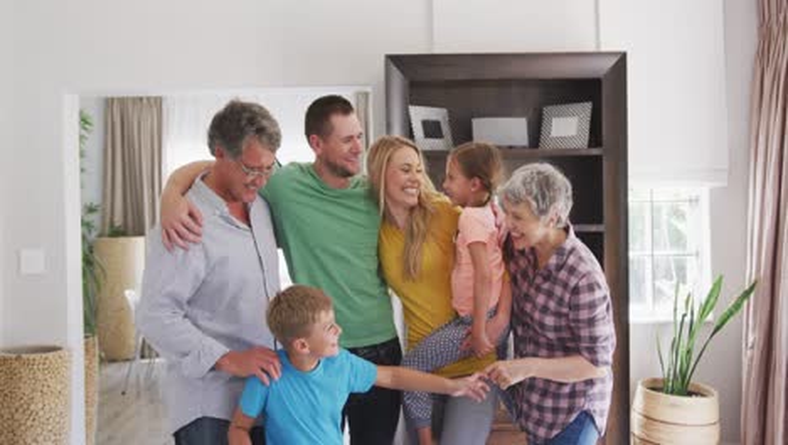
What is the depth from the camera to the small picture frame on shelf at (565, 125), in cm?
362.3
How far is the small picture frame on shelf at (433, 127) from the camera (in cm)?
357.6
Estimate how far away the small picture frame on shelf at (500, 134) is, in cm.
362.7
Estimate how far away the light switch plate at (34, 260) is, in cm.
374.0
